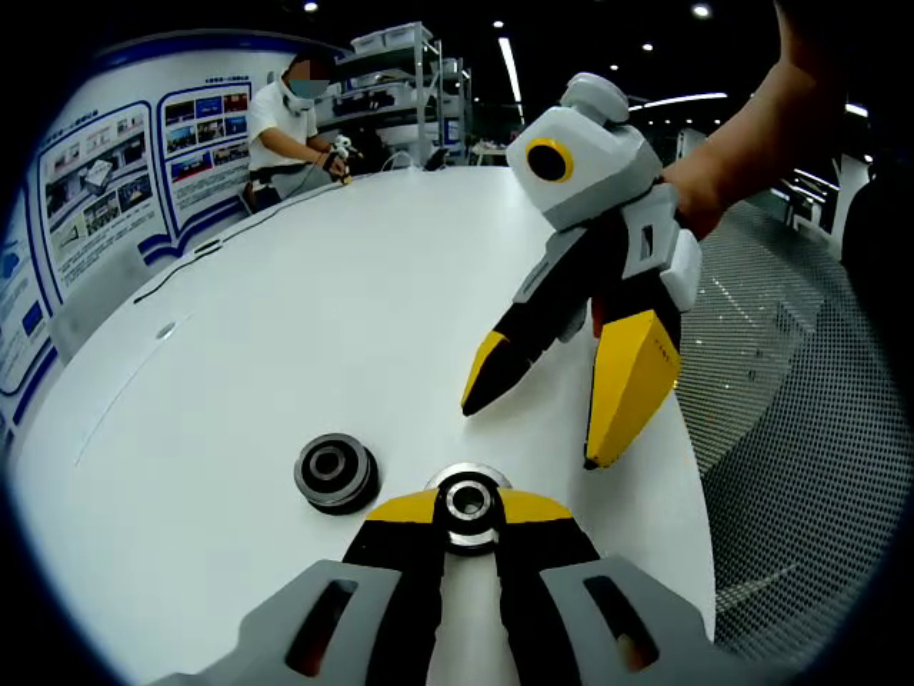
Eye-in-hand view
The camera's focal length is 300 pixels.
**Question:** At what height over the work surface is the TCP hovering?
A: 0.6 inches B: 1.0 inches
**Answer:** B

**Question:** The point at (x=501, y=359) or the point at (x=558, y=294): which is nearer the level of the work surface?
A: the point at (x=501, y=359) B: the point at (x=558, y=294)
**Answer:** A

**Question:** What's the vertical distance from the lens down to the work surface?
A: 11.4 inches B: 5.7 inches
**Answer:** B

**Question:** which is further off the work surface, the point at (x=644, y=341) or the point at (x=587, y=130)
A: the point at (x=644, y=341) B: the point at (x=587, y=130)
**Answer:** B

